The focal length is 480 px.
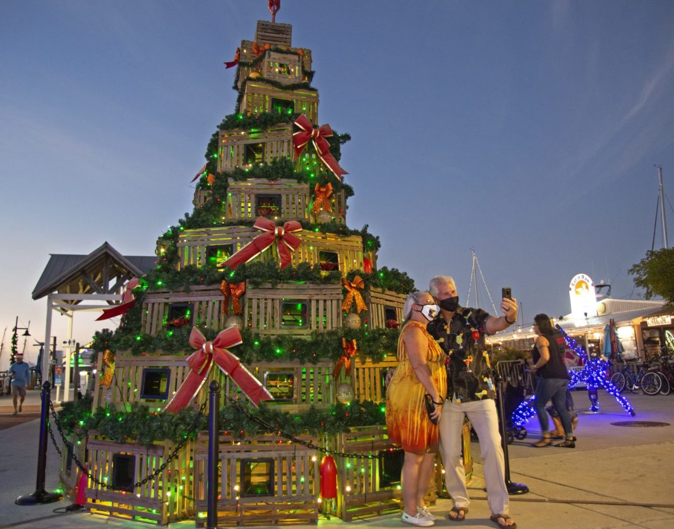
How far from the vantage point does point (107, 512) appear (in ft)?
17.4

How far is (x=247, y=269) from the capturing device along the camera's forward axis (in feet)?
20.3

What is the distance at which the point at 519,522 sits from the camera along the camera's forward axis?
460 cm

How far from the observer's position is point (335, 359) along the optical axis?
5.69 meters

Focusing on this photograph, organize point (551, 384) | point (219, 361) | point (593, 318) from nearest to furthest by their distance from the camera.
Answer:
point (219, 361)
point (551, 384)
point (593, 318)

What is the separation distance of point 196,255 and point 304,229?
1.63 m

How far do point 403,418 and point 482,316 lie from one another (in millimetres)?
1285

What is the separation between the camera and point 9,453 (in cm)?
944

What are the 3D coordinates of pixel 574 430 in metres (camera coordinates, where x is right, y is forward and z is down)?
(4.82, 9.76, 3.37)

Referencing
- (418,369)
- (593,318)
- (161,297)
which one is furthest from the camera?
(593,318)

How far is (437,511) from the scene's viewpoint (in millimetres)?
5096

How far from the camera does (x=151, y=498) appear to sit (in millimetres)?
5061

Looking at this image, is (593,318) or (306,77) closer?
(306,77)

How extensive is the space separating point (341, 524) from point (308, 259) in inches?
138

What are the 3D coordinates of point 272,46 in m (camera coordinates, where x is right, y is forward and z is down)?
(-1.33, 9.97, -4.48)

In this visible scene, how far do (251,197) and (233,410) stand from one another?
3520 millimetres

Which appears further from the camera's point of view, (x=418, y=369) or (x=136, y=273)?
(x=136, y=273)

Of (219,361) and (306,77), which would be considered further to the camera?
(306,77)

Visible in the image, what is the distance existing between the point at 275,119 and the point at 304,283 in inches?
136

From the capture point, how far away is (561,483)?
5929 millimetres

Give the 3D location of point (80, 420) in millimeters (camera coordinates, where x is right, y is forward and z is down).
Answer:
(-3135, 5965, 1907)

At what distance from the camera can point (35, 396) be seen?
2809 cm

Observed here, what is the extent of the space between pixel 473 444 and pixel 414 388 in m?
5.89
